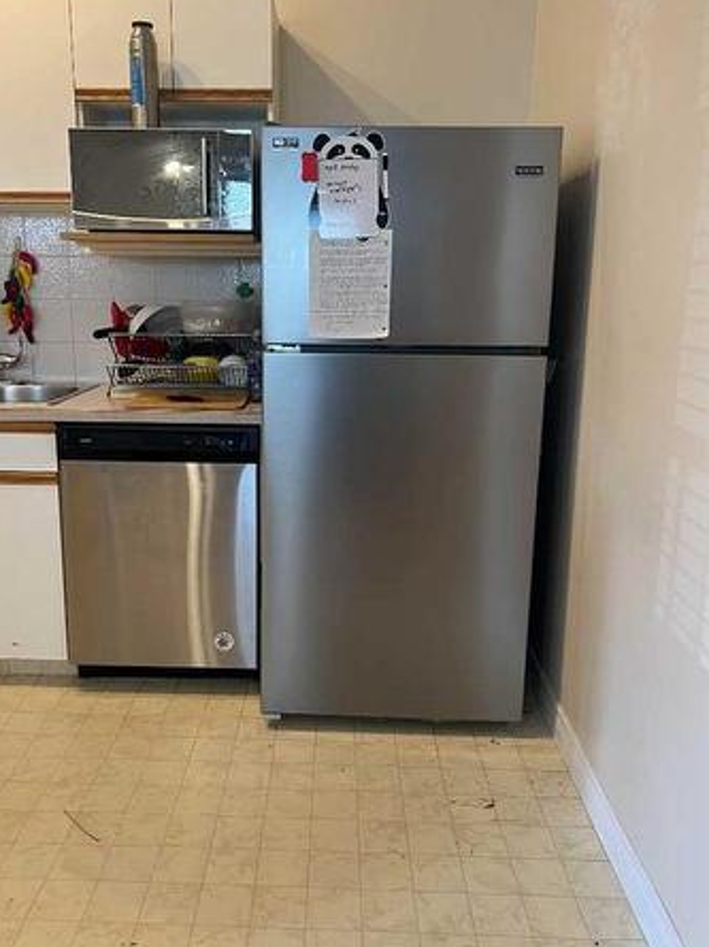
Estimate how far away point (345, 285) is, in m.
1.978
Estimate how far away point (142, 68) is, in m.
2.246
